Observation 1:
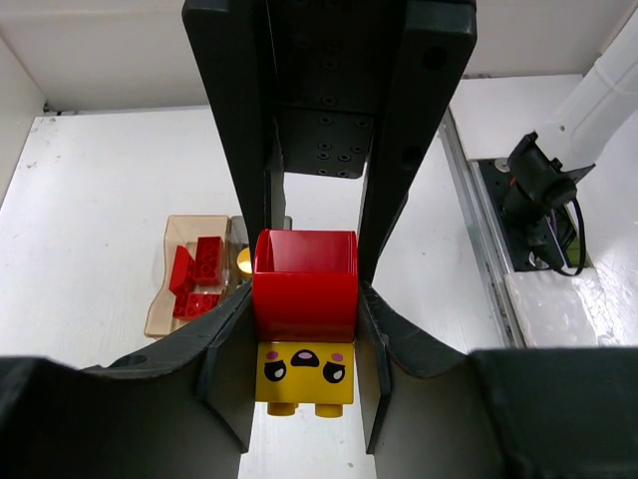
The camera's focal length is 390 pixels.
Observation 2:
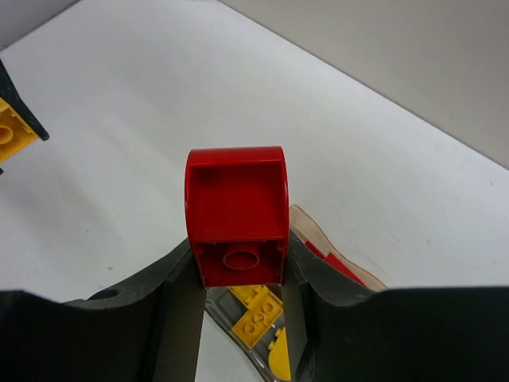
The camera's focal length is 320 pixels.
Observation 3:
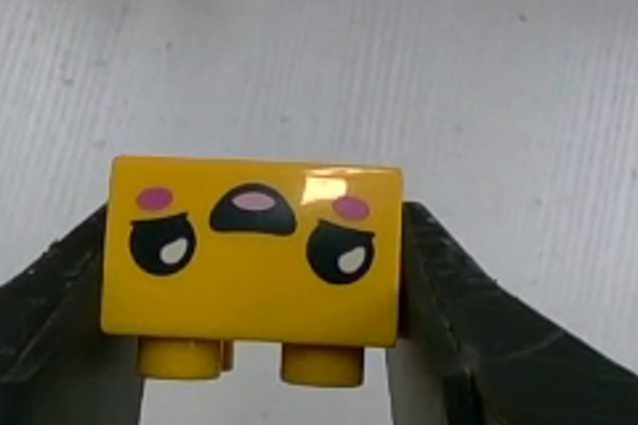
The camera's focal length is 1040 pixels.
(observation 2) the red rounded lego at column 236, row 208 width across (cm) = 3
